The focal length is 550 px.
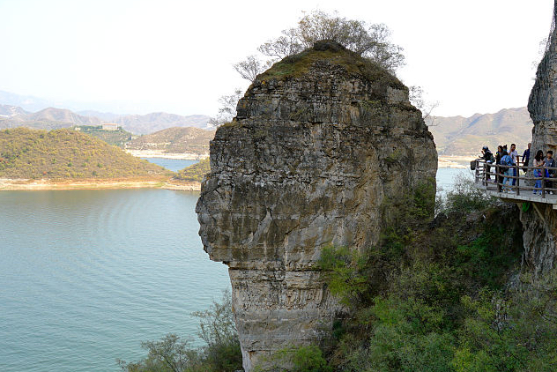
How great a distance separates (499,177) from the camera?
1854cm

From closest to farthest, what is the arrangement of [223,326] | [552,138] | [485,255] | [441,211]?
1. [552,138]
2. [485,255]
3. [441,211]
4. [223,326]

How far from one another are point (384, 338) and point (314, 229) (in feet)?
19.5

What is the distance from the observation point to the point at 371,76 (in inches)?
922

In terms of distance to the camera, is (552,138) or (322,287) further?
(322,287)

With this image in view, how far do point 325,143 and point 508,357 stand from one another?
38.2 ft

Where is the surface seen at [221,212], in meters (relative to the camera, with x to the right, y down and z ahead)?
(-2.21, 1.10, 22.65)

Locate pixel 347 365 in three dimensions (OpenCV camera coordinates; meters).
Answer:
(2.71, 6.96, 21.06)

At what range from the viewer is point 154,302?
4572 cm

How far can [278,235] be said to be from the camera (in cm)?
2279

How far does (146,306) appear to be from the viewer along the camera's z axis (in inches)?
1772

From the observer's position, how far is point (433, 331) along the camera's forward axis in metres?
17.7

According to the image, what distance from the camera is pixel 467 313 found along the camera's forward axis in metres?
18.4

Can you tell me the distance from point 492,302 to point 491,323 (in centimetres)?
97

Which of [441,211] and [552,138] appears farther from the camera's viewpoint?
[441,211]

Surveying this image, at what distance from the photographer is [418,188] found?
24484 millimetres

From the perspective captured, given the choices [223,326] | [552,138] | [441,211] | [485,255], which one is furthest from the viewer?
[223,326]

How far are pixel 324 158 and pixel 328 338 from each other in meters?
7.63

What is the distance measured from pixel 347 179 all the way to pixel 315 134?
7.53 feet

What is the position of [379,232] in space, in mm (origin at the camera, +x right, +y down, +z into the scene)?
(4459, 2030, 23827)

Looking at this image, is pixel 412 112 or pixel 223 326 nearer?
pixel 412 112

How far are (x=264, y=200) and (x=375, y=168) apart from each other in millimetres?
4970

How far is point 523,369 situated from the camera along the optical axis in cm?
1259
